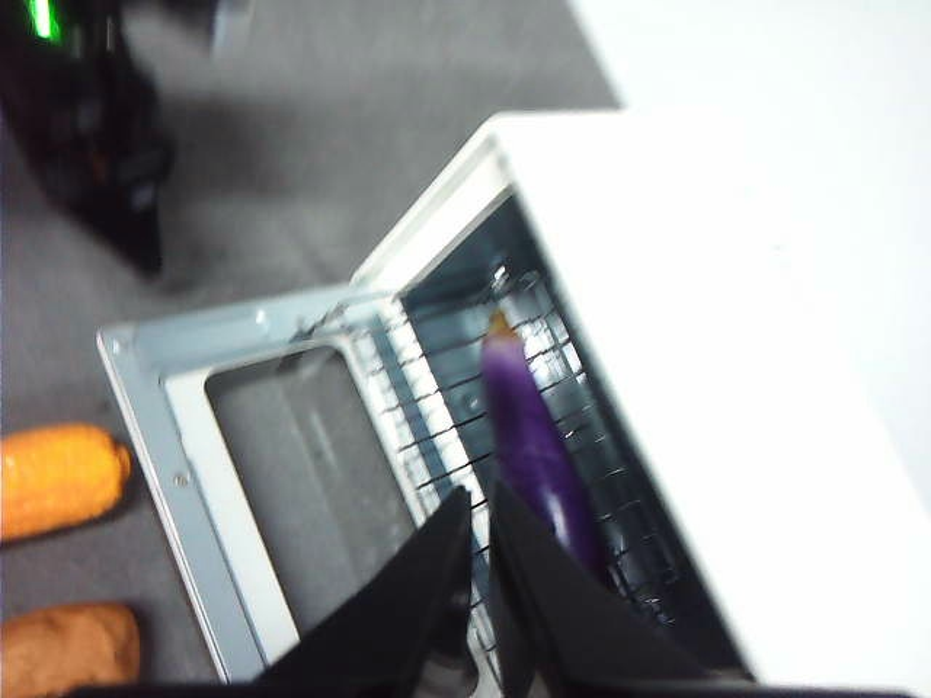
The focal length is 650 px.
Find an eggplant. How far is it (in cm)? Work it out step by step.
Pixel: (536, 442)
Opposite edges: (501, 471), (565, 442)
Size in pixels = √((565 - 501)² + (471 - 442)²) = 70 px
True size ≈ 4.0 cm
Depth = focal length · true size / size in pixels = 650 · 4.0 / 70 = 37.1 cm
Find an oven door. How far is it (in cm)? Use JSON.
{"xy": [175, 422], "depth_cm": 34.3}
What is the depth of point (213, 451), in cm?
35.8
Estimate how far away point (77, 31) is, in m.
0.261
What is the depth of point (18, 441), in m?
0.306
